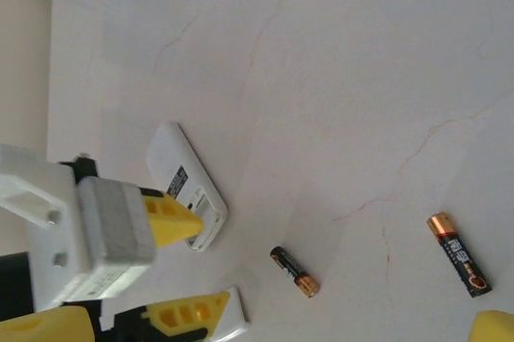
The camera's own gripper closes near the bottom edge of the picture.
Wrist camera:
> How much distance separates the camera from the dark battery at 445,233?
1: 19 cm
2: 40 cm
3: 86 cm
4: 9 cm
1: 19 cm
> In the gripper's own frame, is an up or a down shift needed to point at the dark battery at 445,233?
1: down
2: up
1: down
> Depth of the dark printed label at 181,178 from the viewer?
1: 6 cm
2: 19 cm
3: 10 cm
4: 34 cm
4: 34 cm
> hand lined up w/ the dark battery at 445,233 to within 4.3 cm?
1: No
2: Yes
1: No
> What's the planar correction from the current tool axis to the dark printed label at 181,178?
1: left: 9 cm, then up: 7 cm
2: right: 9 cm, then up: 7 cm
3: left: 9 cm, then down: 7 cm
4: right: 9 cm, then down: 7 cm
3: left: 9 cm, then down: 7 cm
